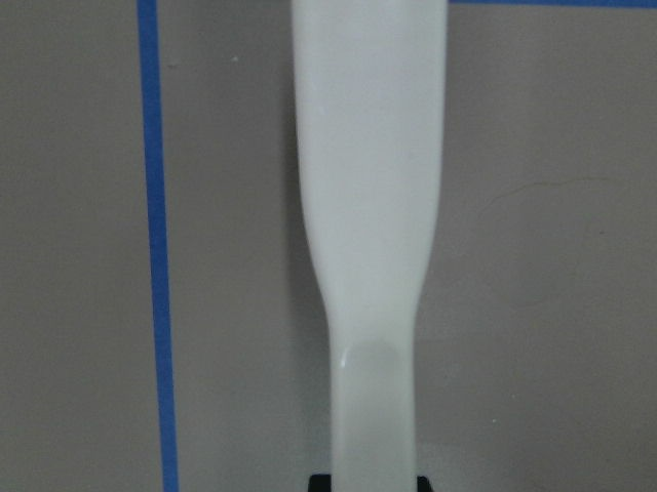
Operator: how far away is the point at column 326, row 158 from the camera in this shot
In cm, please.
Robot: ~13.3 cm
Operator: Please tell me the depth of the point at column 630, row 239 as seen from the camera. In cm, please.
Robot: ~23.7 cm
Operator: The point at column 159, row 306 or the point at column 439, row 19: which one is farther away from the camera?
Robot: The point at column 159, row 306
Operator: The point at column 373, row 268 or the point at column 249, row 136: which one is nearer the camera?
Robot: The point at column 373, row 268
Operator: Is the point at column 65, row 293 out past 30 cm from the camera? (Y/N)
Robot: N
Operator: Next, the distance between the point at column 630, row 239 and the point at column 373, row 268. In cm, please.
Robot: ~17.3 cm
